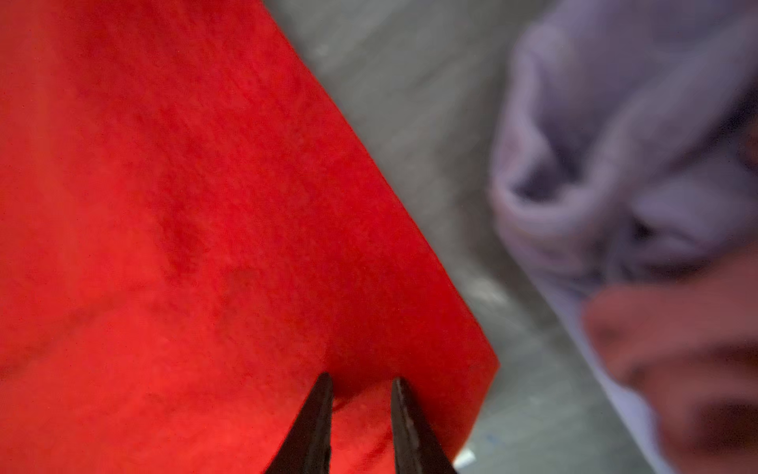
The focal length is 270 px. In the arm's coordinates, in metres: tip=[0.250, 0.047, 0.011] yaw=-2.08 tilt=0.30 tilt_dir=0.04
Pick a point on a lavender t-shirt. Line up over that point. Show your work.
Lavender t-shirt: at (615, 143)
Spot straight below the gripper: (361, 390)
Error right in the picture ≈ 0.054 m
Error up in the picture ≈ 0.076 m
Picture right, in the arm's axes = (cos(yaw), sin(yaw)) = (cos(-2.08), sin(-2.08)) = (-0.487, -0.873)
Picture up, in the arm's axes = (-sin(yaw), cos(yaw)) = (0.873, -0.487)
Move = error right × picture right + error up × picture up = 0.054 × (-0.487, -0.873) + 0.076 × (0.873, -0.487) = (0.040, -0.084) m
Goal = tip + move = (0.250, 0.047) + (0.040, -0.084) = (0.290, -0.037) m
Length of the move = √(0.040² + (-0.084)²) = 0.093 m
Lined up already (within 0.02 m)? 0.093 ≥ 0.02, so no
